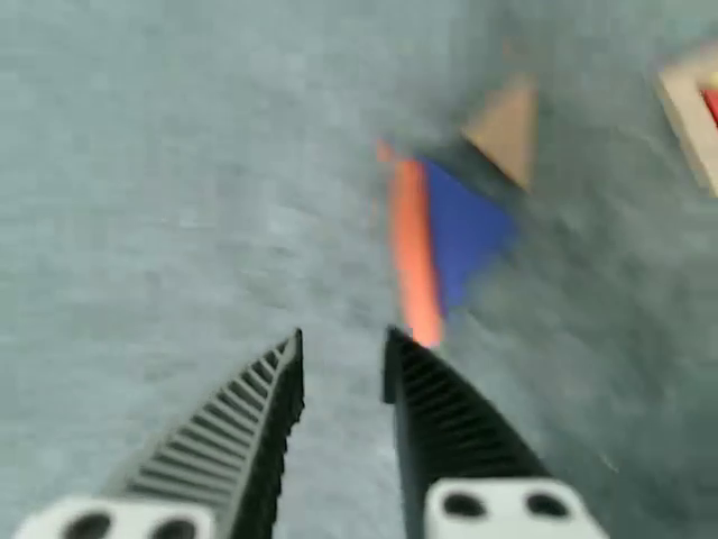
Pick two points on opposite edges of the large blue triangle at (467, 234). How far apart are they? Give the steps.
Real size ≈ 3.0 cm
Edges: (432, 238), (515, 229)
Size in the image = √((515 − 432)² + (238 − 229)²) = 83 px
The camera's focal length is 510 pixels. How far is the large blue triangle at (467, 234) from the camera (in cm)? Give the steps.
Depth = focal length × real size / size in the image = 510 × 3.0 / 83 = 18.4 cm
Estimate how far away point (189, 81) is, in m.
0.23
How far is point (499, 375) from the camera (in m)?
0.20
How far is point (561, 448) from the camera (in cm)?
19.6
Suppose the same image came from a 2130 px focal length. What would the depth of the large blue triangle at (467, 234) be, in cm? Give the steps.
Depth = focal length × real size / size in the image = 2130 × 3.0 / 83 = 77.0 cm
